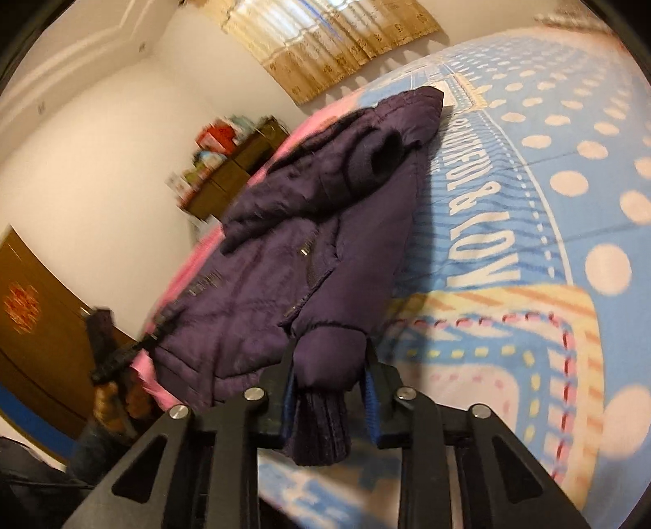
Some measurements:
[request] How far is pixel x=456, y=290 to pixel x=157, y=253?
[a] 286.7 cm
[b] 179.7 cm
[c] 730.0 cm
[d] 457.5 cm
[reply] [b]
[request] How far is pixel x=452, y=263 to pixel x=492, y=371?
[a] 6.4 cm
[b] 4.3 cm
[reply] [a]
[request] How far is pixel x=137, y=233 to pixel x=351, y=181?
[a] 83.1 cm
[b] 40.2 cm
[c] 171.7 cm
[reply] [c]
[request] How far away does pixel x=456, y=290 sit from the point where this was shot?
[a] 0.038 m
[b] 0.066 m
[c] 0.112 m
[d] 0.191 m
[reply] [c]
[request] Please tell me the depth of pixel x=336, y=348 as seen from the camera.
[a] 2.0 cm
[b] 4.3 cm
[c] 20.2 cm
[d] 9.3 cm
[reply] [d]
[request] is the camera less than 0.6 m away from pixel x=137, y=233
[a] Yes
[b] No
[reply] [b]
